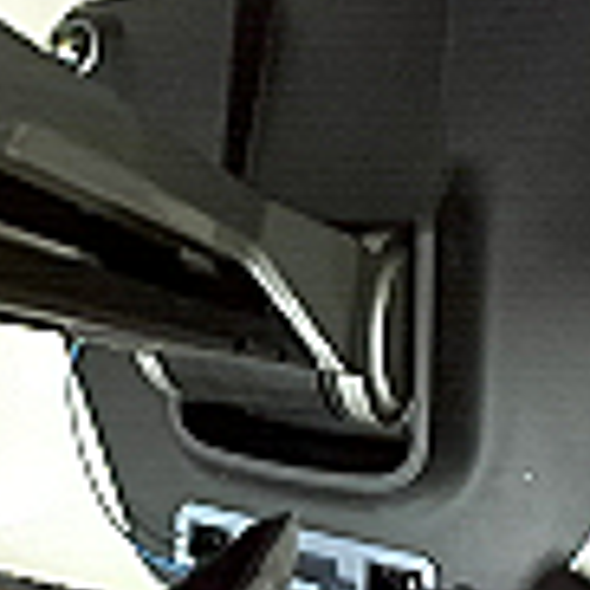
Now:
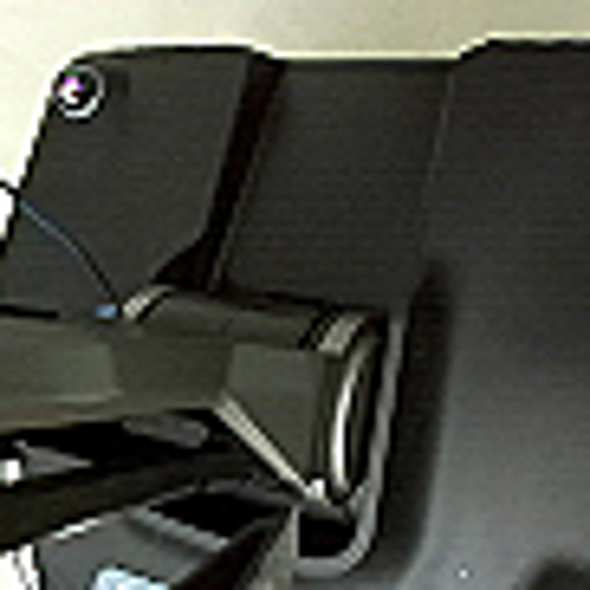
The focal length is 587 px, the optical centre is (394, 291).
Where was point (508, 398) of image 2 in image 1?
[554, 298]
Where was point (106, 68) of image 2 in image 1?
[97, 18]
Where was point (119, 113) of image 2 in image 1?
[120, 60]
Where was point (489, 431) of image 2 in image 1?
[537, 333]
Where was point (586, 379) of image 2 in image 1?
out of view
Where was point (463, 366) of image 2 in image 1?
[502, 271]
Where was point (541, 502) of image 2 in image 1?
out of view
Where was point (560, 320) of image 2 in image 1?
out of view
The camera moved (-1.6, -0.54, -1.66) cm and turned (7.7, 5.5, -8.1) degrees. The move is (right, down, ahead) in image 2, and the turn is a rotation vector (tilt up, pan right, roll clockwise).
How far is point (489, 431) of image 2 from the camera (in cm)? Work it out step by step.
Match in image 1: (537, 333)
Lens distortion: small
Corrected for the turn = (537, 333) rotated by (-7.7, -5.5, 8.1) degrees = (468, 428)
Shift in x = 468 − 489 = -21 px
Pixels from centre = 468 − 394 = 74 px
Depth = (focal length × move right − pixels from centre × move ahead) / shift = (587 × (-1.6) − 74 × (-1.66)) / (-21) = (-939.2 − (-122.84)) / (-21) = -816.36 / (-21) = 38.9 cm
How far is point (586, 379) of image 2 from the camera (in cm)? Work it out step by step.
Match in image 1: out of view, so can't triangulate
Depth by eye ≈ 38.4 cm
